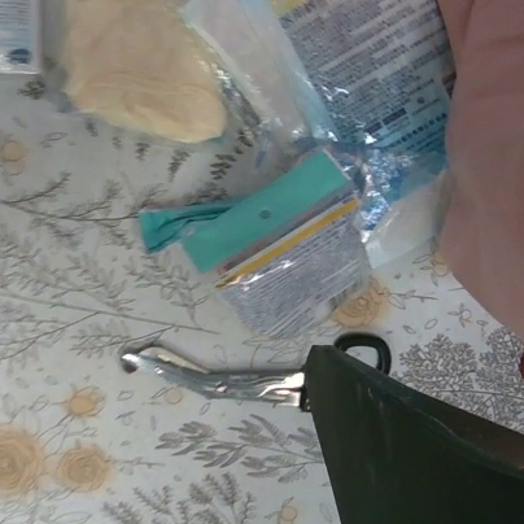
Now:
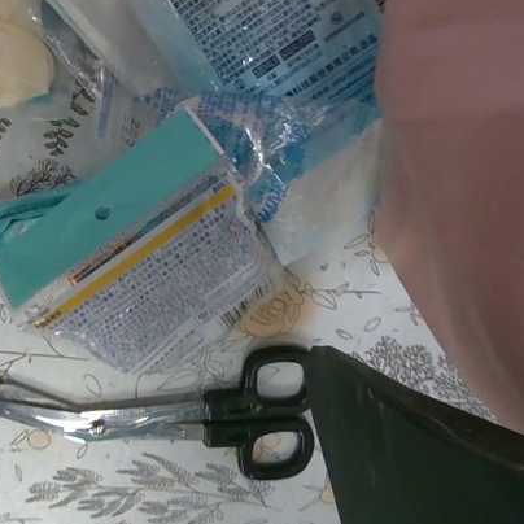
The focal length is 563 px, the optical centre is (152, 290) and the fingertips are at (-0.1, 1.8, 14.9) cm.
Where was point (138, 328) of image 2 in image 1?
[280, 297]
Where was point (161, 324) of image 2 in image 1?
[293, 298]
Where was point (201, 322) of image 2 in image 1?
[316, 302]
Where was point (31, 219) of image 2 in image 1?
[202, 220]
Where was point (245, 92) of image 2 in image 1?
[358, 144]
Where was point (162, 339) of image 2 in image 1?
[291, 310]
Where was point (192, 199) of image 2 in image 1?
[330, 206]
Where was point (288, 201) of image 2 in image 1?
[384, 219]
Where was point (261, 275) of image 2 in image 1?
[360, 272]
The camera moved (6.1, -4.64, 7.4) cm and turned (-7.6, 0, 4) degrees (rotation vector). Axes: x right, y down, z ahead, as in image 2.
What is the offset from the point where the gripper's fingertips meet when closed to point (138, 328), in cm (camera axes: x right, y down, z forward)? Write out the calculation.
In image 1: (280, 297)
Lens distortion: small
Without the rotation = (280, 297) rotated by (7.6, 0, -4) degrees = (279, 213)
Disparity in x = 279 − 138 = 141 px
Pixels from centre = 279 − 152 = 127 px
Depth = (focal length × move right − pixels from centre × move ahead) / disparity = (563 × 6.1 − 127 × 7.4) / 141 = (3434.3 − 939.8) / 141 = 2494.5 / 141 = 17.7 cm
Right of the camera = (x − centre x) × depth / focal length = (138 − 152) × 17.7 / 563 = -0.4 cm
Down from the camera = (y − centre y) × depth / focal length = (328 − 290) × 17.7 / 563 = 1.2 cm
Offset = (right, down, depth) − fingertips = (-0.4, 1.2, 17.7) − (-0.1, 1.8, 14.9) = (-0.3, -0.6, 2.8) cm
Between the fingers? no
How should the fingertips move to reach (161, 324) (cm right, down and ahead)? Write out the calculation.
In image 1: (293, 298)
Lens distortion: small
Without the rotation = (293, 298) rotated by (7.6, 0, -4) degrees = (292, 213)
Disparity in x = 292 − 161 = 131 px
Pixels from centre = 292 − 152 = 140 px
Depth = (focal length × move right − pixels from centre × move ahead) / disparity = (563 × 6.1 − 140 × 7.4) / 131 = (3434.3 − 1036) / 131 = 2398.3 / 131 = 18.3 cm
Right of the camera = (x − centre x) × depth / focal length = (161 − 152) × 18.3 / 563 = 0.3 cm
Down from the camera = (y − centre y) × depth / focal length = (324 − 290) × 18.3 / 563 = 1.1 cm
Offset = (right, down, depth) − fingertips = (0.3, 1.1, 18.3) − (-0.1, 1.8, 14.9) = (0.4, -0.7, 3.4) cm
Between the fingers? no
